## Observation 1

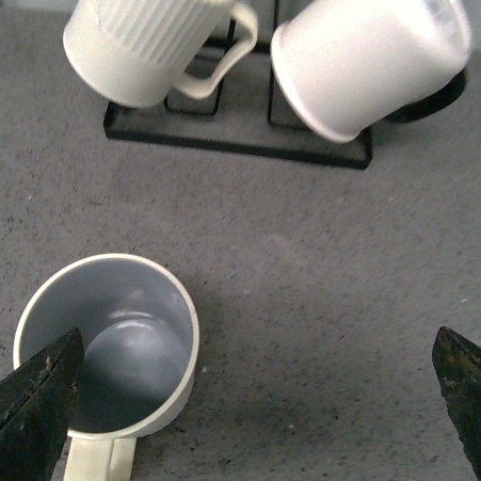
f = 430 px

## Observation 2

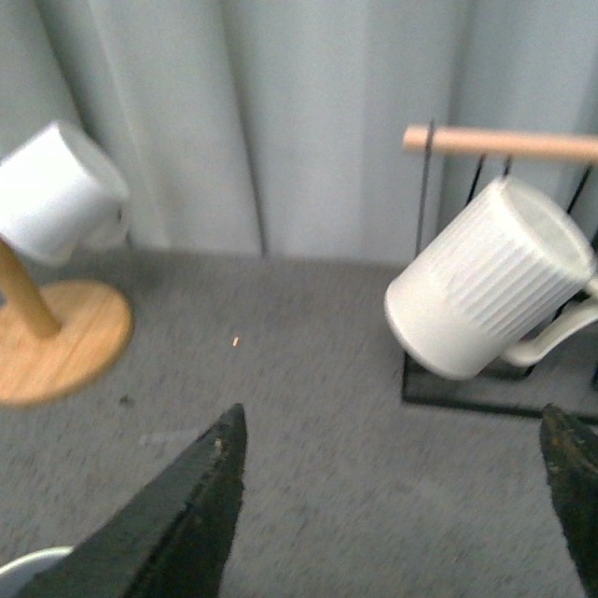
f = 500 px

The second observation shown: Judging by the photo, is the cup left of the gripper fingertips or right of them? right
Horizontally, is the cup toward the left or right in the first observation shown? left
